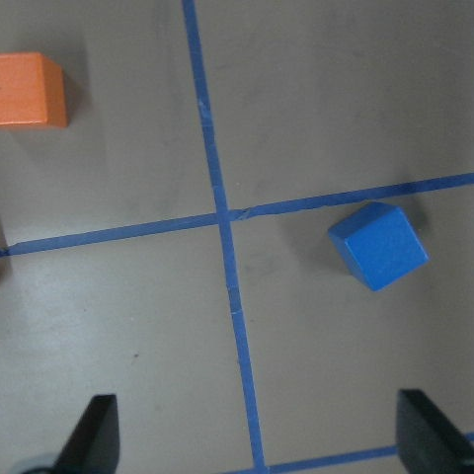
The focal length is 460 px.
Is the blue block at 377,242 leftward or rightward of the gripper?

right

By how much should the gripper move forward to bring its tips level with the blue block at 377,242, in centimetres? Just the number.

19.0

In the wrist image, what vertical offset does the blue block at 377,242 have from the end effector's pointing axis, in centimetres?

3.3 up

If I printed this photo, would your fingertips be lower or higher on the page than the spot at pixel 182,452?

higher

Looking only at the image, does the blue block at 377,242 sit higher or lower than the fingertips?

higher

